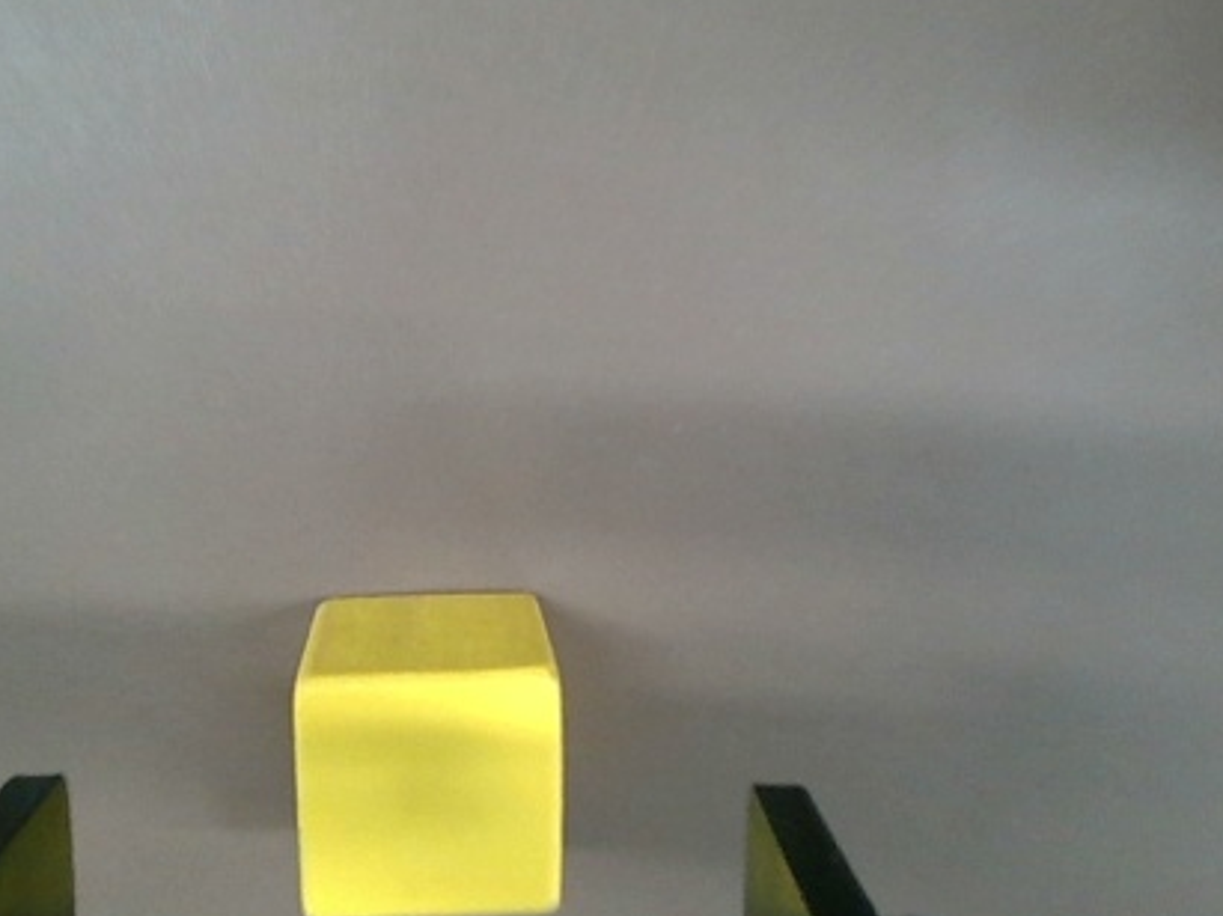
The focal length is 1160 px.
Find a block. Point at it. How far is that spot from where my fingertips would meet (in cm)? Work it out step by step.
Where the fingertips would meet: at (419, 813), depth ≈ 16.4 cm
Block: at (429, 756), depth ≈ 20.8 cm
Forward = object depth - fingertip depth = 20.8 - 16.4 = 4.4 cm
Right of the fingertips ≈ -0.1 cm
Down from the fingertips ≈ 0.6 cm
Total distance = √(forward² + right² + down²) = √(4.4² + (-0.1)² + 0.6²) = 4.4 cm
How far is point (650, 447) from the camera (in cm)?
25.7
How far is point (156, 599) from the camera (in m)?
0.26
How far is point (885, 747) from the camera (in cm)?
26.9
